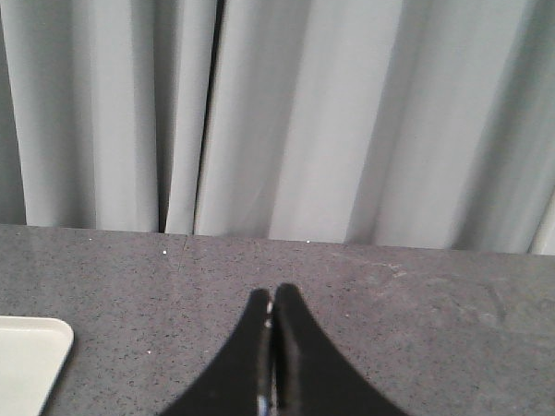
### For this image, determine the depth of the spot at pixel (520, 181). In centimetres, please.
About 70.1 centimetres.

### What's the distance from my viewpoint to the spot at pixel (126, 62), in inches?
About 22.1 inches.

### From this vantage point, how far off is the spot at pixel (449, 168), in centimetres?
About 67.2 centimetres.

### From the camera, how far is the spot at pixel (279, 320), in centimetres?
About 9.4 centimetres.

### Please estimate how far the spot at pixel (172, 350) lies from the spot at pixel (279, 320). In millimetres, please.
About 423 millimetres.

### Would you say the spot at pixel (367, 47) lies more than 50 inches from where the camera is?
No.

